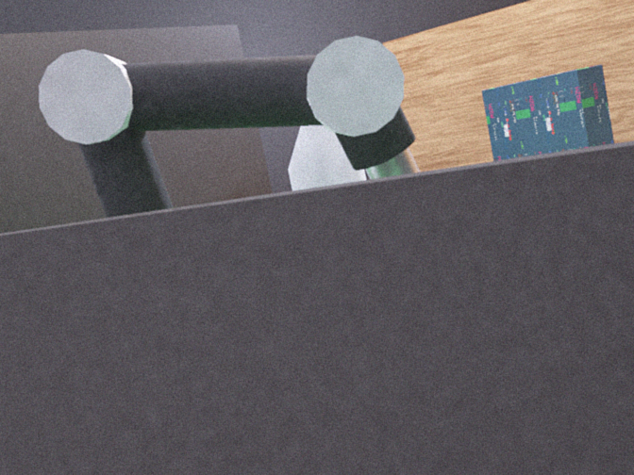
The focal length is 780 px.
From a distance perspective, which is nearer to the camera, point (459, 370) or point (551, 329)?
point (551, 329)

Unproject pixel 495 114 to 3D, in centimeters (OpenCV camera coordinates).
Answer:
(27.4, -18.9, 120.8)

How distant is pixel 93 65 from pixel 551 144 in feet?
2.233

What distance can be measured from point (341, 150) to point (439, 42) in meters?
0.882

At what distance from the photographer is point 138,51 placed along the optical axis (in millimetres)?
1454

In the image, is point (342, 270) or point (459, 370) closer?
point (459, 370)

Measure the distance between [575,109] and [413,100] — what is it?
69.7 centimetres

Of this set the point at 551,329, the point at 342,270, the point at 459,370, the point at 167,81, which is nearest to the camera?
the point at 551,329

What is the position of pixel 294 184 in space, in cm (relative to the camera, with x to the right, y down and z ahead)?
(-2.6, -6.2, 91.1)

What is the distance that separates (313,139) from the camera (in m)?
0.896

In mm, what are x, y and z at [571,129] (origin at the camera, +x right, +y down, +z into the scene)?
(353, -150, 1098)

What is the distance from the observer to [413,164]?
760 millimetres

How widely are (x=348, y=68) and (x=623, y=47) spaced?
0.949m

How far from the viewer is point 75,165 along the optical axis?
133.2cm

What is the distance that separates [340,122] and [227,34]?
1009 millimetres

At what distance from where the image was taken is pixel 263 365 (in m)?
0.485

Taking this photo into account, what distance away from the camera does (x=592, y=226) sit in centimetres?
33.7

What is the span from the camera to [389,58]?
698mm

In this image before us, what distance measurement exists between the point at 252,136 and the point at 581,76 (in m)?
0.780

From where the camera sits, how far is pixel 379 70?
0.700 m

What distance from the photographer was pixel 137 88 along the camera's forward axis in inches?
29.11

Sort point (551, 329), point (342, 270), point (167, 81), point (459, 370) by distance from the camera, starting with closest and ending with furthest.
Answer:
point (551, 329) < point (459, 370) < point (342, 270) < point (167, 81)
